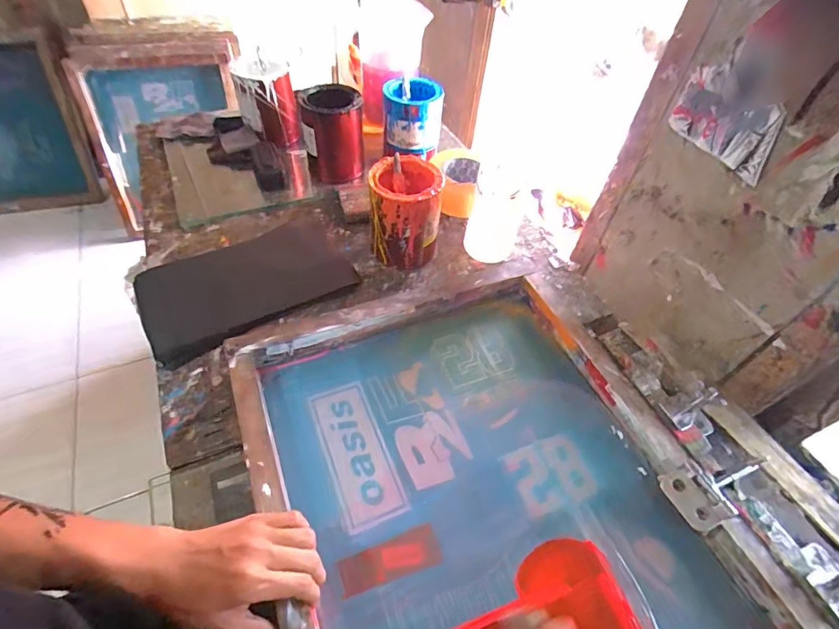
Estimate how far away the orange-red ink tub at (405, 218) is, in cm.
69.2
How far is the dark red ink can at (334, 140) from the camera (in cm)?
81.2
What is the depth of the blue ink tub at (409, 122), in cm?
84.2
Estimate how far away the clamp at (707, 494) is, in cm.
46.9
